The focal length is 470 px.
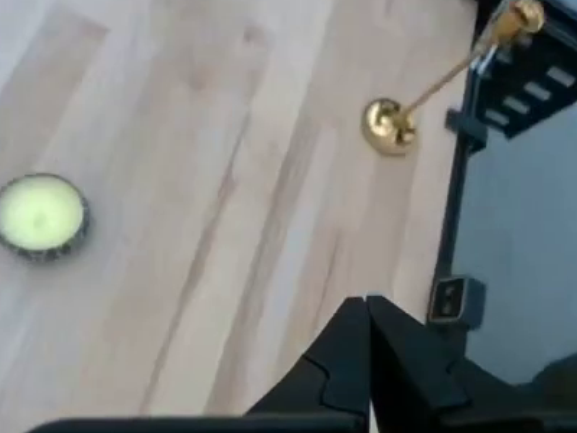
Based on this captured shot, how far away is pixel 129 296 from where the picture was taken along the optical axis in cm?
37.5

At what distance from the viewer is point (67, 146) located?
39.3cm

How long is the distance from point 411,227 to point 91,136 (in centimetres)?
31.4

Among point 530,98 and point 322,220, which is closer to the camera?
point 322,220

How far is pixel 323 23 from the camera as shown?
52.1cm

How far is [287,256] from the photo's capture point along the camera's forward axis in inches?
16.85

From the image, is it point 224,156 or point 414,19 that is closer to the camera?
point 224,156

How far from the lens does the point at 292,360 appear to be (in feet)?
1.32

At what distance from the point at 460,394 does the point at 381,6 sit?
0.57 m

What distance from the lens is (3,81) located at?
0.39 m

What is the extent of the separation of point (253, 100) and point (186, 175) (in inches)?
4.12

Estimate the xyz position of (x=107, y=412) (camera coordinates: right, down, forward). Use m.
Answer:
(-0.133, 0.144, 0.347)

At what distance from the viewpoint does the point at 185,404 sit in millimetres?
365

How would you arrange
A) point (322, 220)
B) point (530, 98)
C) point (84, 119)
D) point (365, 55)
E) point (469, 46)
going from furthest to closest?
point (530, 98), point (469, 46), point (365, 55), point (322, 220), point (84, 119)

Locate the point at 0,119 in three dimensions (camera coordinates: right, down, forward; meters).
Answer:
(-0.226, -0.076, 0.382)

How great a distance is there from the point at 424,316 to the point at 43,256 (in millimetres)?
339

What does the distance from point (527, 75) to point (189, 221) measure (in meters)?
0.57

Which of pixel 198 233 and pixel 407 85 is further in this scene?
pixel 407 85

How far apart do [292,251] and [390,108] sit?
201mm

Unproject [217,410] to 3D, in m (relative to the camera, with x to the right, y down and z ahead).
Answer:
(-0.057, 0.155, 0.371)

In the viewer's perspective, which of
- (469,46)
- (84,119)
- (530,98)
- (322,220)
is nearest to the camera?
(84,119)

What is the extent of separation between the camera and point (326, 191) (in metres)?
0.46

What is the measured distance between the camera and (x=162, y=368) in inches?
14.45
